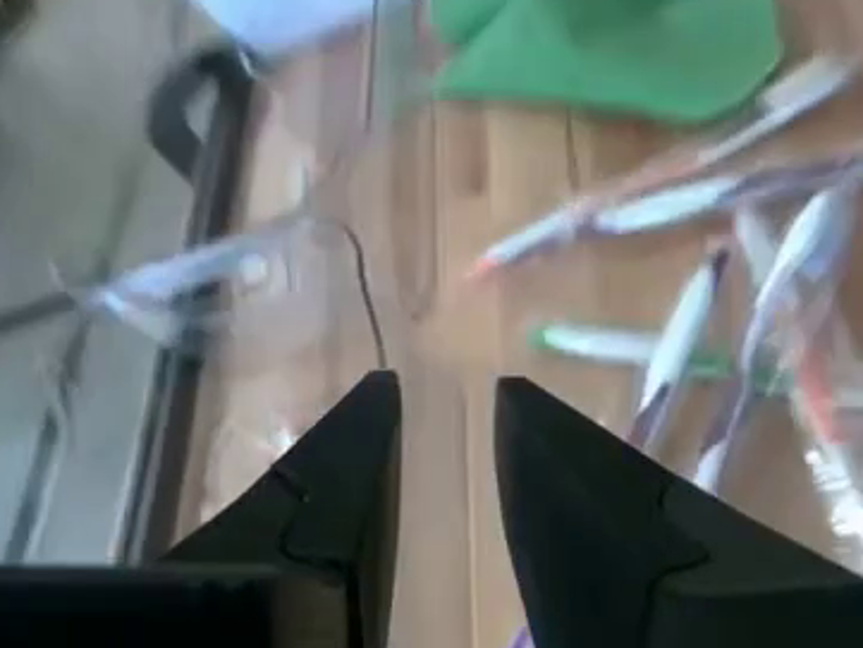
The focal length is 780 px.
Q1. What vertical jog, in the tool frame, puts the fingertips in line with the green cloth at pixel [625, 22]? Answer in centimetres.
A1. You'd move 4.8 centimetres up.

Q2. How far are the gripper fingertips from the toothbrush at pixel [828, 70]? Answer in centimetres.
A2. Something like 31.8 centimetres.

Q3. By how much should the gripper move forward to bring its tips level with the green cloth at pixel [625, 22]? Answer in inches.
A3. It's 13.1 inches.

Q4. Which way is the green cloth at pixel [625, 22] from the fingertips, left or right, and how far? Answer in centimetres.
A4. 11.9 centimetres to the right, more or less.

